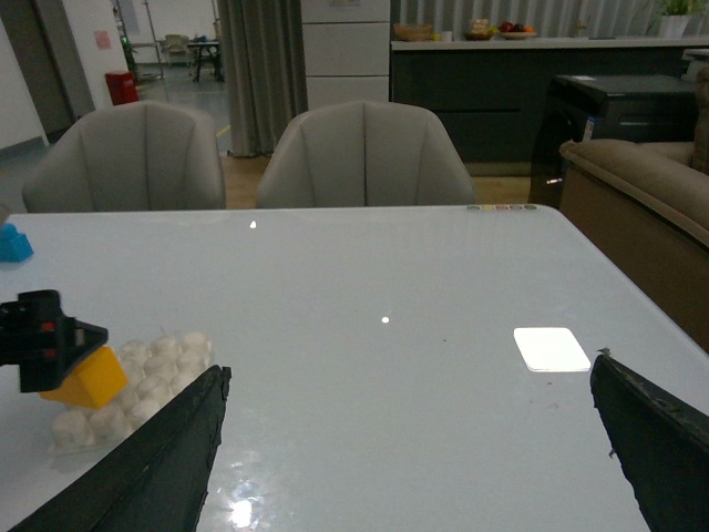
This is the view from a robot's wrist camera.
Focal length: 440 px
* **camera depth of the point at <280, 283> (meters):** 0.648
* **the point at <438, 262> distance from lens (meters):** 0.698
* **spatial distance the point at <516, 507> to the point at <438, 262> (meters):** 0.404
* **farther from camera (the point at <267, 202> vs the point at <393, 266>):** point at <267, 202>
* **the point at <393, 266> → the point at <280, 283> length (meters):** 0.175
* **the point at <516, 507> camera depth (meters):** 0.348
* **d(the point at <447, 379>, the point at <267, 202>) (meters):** 0.571
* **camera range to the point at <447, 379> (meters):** 0.472
